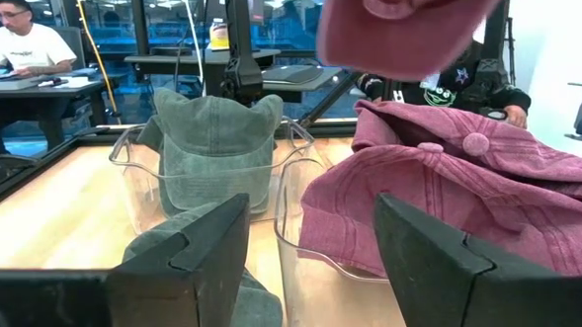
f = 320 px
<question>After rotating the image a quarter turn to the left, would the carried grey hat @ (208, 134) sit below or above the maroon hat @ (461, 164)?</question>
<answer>Below</answer>
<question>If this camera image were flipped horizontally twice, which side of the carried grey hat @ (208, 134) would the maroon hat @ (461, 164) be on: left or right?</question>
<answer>Right</answer>
